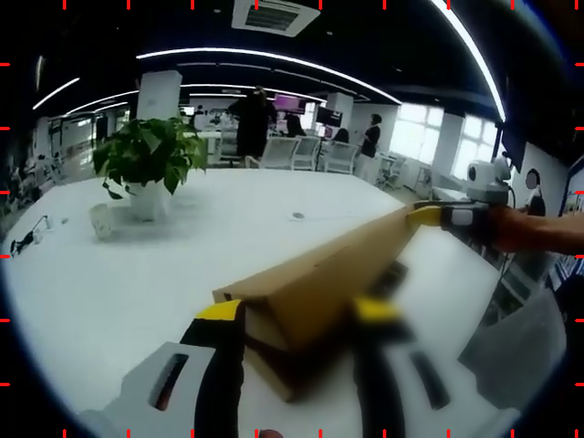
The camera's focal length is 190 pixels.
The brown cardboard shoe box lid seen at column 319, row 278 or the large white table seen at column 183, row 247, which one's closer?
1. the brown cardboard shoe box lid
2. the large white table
1. the brown cardboard shoe box lid

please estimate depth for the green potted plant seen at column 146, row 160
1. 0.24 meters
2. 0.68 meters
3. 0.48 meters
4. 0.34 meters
4. 0.34 meters

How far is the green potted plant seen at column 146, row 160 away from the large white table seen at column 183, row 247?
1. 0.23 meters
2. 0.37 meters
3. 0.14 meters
1. 0.23 meters

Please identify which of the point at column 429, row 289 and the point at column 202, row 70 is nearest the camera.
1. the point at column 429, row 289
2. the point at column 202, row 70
1. the point at column 429, row 289

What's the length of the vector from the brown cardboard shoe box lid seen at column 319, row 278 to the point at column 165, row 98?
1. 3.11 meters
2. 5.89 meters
2. 5.89 meters

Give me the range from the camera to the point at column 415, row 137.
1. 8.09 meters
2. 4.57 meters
2. 4.57 meters

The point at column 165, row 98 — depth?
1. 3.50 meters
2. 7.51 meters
1. 3.50 meters

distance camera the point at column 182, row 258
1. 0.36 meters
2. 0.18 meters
1. 0.36 meters

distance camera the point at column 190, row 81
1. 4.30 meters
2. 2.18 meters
1. 4.30 meters

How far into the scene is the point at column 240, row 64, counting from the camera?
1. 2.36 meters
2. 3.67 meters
2. 3.67 meters

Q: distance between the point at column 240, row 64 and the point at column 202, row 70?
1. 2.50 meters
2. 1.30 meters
2. 1.30 meters

